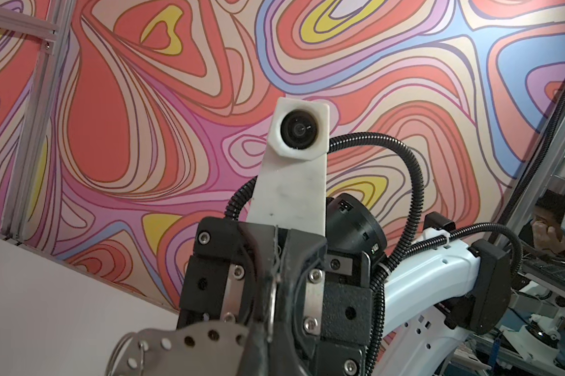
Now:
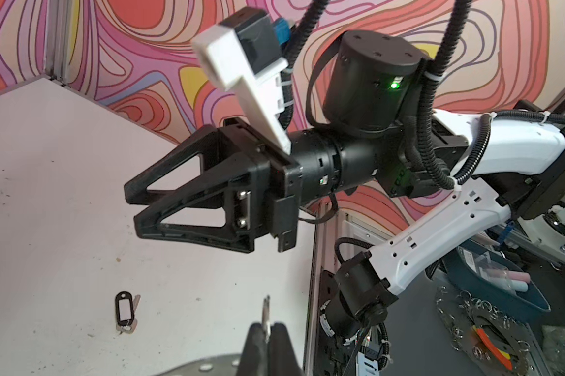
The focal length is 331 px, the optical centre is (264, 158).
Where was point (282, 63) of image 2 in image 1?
moved
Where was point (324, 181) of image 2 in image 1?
moved
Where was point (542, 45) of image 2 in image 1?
[467, 171]
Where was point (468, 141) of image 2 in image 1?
moved
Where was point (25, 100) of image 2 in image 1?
out of view
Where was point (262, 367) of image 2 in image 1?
on the gripper
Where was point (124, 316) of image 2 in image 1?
out of view
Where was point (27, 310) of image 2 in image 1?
out of view
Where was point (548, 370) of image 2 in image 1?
out of view
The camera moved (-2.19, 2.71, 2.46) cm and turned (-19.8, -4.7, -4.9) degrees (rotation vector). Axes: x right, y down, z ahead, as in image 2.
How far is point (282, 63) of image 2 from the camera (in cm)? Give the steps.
Match in image 1: it moved, so can't triangulate
Depth: about 21.4 cm
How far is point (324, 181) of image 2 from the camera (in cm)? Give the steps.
Match in image 1: it moved, so can't triangulate
Depth: about 25.9 cm
